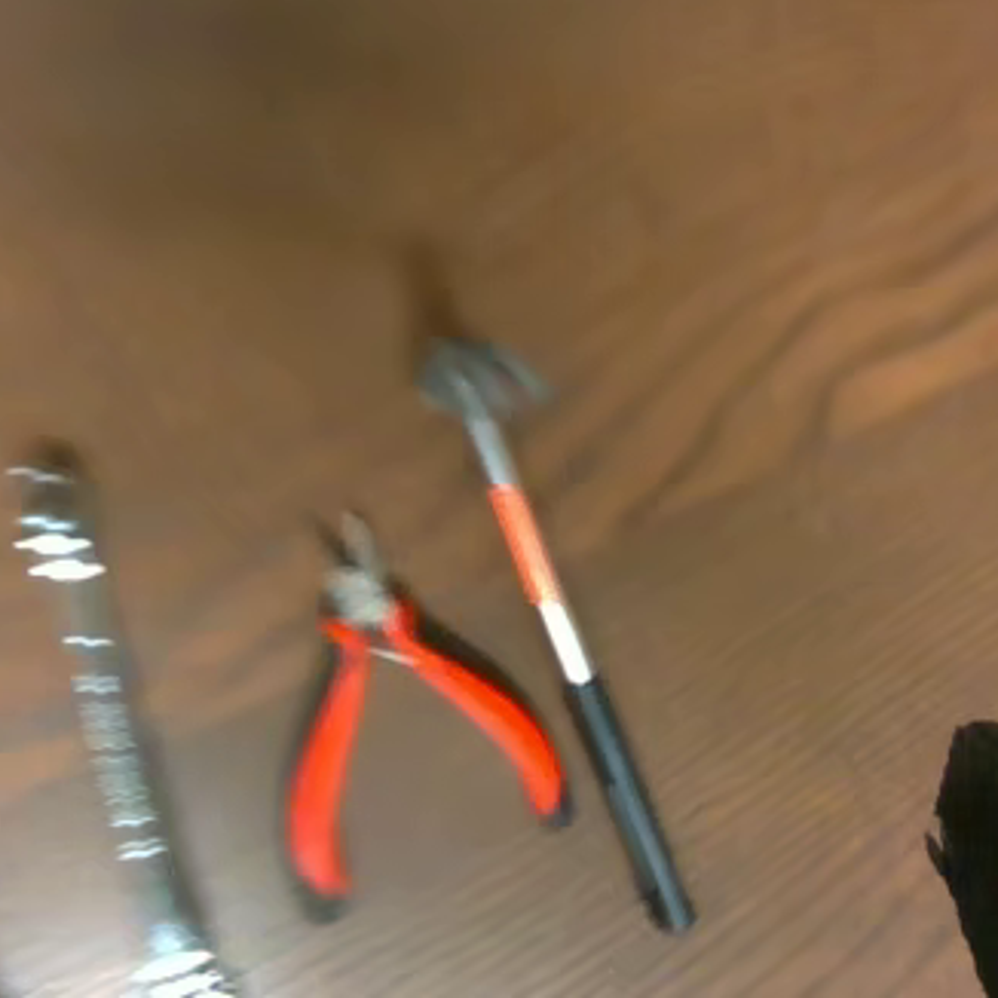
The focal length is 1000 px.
gripper pushed 20in where it points... still short of the hammer at pixel (479, 384)?
=> nope
